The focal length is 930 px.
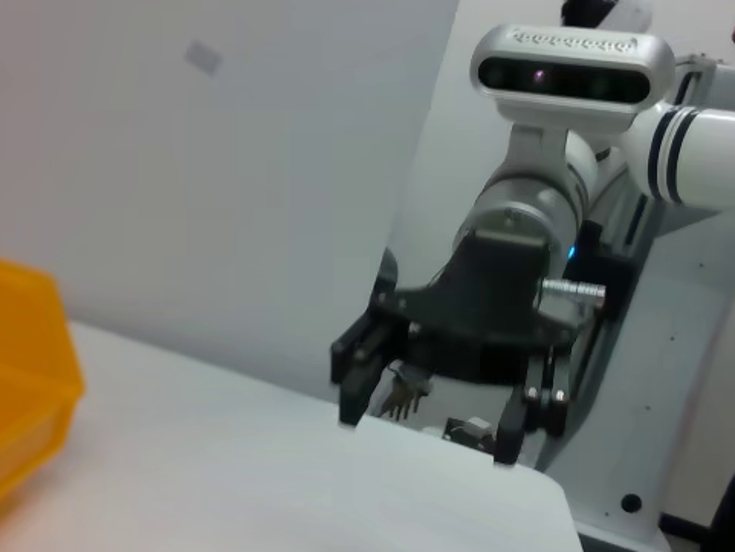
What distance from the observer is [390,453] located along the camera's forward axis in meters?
0.747

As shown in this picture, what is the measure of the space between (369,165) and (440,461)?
26.6 cm

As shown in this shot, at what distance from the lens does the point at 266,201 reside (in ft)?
2.746

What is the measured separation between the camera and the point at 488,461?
31.44 inches

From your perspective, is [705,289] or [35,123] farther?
[705,289]

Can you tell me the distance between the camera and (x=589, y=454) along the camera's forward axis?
2070 millimetres

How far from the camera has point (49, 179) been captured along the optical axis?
0.830m

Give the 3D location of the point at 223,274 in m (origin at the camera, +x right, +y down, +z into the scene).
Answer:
(-0.132, -0.001, 0.851)

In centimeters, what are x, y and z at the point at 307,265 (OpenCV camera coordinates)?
(-5.5, -1.0, 85.1)

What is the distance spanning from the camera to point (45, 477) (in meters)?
0.544

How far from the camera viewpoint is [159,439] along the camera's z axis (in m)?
0.642

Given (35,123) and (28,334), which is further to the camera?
(35,123)

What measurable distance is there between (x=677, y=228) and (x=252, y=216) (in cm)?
135.9

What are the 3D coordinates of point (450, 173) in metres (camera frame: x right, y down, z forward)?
(0.224, -0.280, 2.555)

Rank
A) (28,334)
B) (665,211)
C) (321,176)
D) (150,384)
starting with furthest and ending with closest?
(665,211)
(321,176)
(150,384)
(28,334)

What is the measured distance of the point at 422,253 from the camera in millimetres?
2586

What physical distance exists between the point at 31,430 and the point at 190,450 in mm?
176

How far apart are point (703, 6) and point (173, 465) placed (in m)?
2.292

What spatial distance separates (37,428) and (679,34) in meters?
2.365

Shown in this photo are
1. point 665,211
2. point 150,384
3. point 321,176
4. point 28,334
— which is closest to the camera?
point 28,334

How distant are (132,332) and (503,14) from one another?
188.9 cm

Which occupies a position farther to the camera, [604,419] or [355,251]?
[604,419]

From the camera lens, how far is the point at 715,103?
200.6cm
